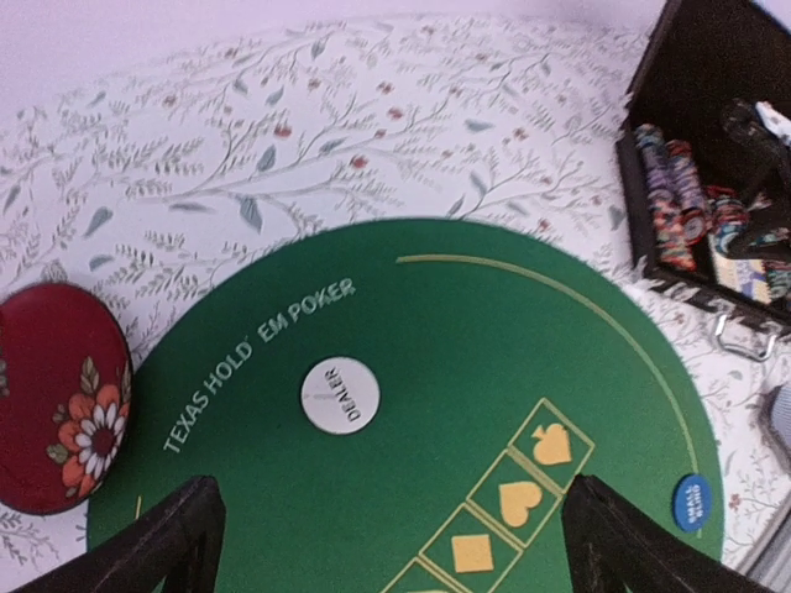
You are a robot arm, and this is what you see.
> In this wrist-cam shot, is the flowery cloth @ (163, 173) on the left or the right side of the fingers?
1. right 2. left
2.
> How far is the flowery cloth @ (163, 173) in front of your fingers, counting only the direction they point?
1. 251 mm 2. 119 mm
1.
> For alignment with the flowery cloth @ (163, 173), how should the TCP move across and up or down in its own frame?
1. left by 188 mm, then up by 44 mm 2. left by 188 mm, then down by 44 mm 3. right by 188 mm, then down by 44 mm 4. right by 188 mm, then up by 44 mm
1.
